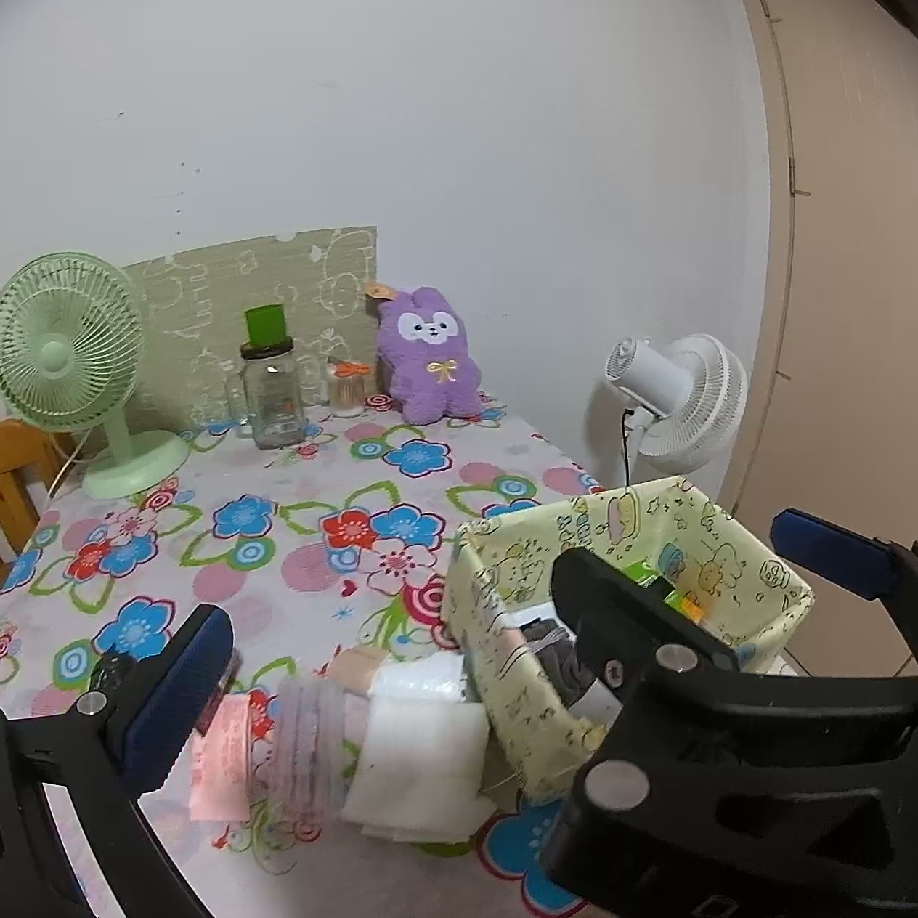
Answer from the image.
What is the distance between the flowered tabletop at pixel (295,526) and the pink sheet at pixel (222,766), measured point to point? -> The distance is about 256 mm.
Tell me the width of the purple plush rabbit in the real world. -> I'd say 138 mm.
I'm wondering how far the folded white towel at pixel (418,773) is from the mauve ribbed roll at pixel (309,752). -> Looks like 63 mm.
